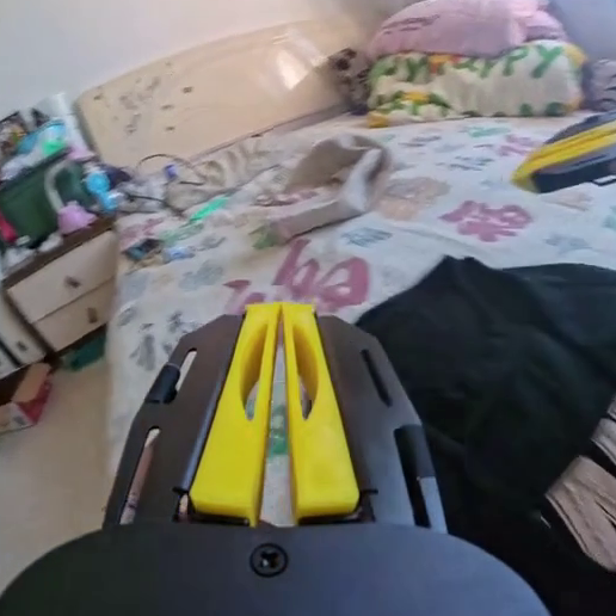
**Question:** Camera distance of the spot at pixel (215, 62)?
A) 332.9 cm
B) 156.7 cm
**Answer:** B

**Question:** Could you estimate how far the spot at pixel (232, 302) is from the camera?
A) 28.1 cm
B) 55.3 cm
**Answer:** B

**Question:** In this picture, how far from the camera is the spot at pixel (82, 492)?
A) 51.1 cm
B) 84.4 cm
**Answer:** B

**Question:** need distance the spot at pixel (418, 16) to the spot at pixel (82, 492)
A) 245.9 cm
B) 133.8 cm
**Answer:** A

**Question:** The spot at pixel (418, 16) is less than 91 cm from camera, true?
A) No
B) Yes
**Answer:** A

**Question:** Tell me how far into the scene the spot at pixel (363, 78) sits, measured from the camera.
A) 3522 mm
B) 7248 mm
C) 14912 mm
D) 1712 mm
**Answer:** D

